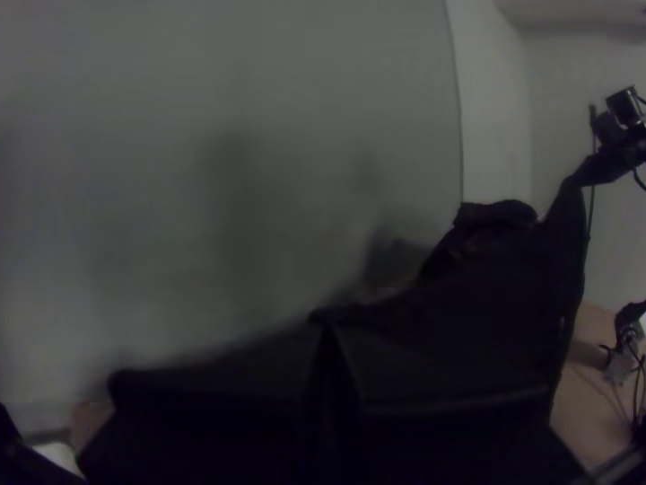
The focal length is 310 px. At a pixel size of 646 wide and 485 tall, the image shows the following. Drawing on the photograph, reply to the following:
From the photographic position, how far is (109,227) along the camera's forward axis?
56.2 cm

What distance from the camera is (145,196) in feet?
1.96

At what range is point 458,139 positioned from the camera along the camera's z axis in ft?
3.81

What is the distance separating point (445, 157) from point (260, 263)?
0.83 metres

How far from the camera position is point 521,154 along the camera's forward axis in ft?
5.21

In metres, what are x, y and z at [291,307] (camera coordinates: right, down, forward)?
(-0.091, 0.186, 0.871)

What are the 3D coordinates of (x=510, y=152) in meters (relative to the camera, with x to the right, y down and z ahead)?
(1.062, -0.519, 1.479)

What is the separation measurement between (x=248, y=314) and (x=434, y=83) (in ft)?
3.44

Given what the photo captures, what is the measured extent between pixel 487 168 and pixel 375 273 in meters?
0.85

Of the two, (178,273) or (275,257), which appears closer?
(178,273)

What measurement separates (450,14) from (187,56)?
3.753 feet

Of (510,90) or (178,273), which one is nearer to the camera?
(178,273)

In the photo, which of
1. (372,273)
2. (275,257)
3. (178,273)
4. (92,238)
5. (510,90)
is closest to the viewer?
(92,238)

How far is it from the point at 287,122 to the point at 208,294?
476 millimetres

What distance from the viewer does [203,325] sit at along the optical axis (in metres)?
0.73

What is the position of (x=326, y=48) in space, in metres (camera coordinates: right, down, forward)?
(0.007, -0.548, 0.754)

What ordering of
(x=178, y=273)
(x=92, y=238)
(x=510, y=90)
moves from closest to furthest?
(x=92, y=238)
(x=178, y=273)
(x=510, y=90)

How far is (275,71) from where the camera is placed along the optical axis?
2.288 ft

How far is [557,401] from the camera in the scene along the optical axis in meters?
0.38

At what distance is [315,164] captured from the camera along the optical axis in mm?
821

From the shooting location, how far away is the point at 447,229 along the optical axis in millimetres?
1227

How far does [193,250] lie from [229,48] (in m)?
0.50

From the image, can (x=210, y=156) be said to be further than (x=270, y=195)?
No
